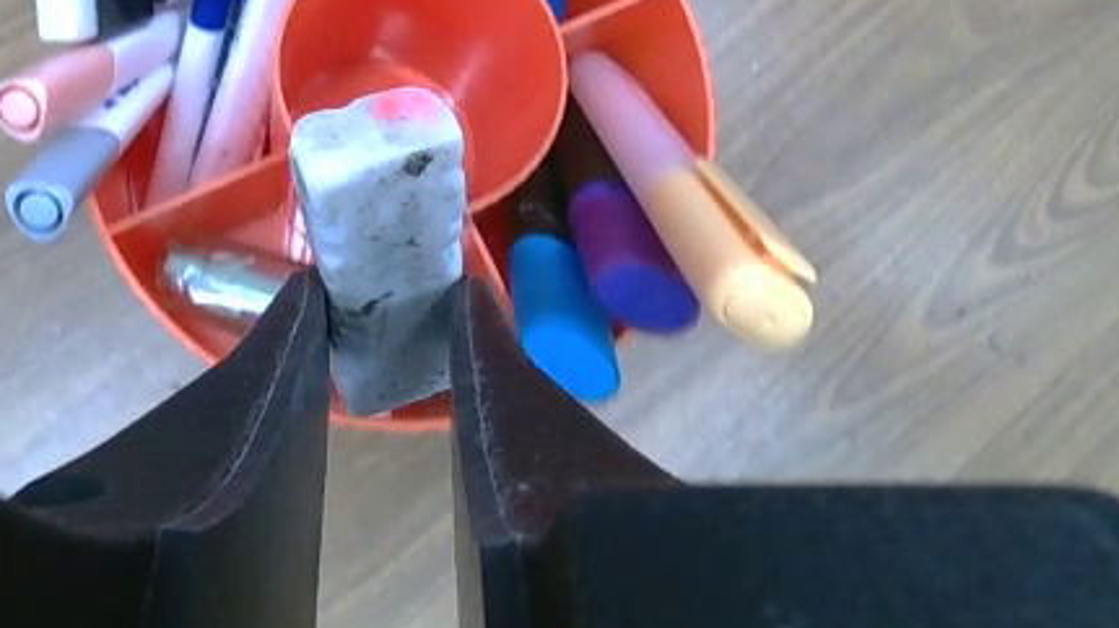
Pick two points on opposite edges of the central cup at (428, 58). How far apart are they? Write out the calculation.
Real span ≈ 6.1 cm
Edges: (289, 10), (563, 105)
Span in pixels = sqrt((563 - 289)^2 + (105 - 10)^2) = 290 px
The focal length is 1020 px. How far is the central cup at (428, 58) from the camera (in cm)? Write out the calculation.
Distance = focal length * real span / span in pixels = 1020 * 6.1 / 290 = 21.5 cm
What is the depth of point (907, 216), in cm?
35.3
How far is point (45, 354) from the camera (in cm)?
30.1
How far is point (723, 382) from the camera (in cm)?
33.2
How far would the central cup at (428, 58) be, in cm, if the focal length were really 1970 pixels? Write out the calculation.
Distance = focal length * real span / span in pixels = 1970 * 6.1 / 290 = 41.4 cm
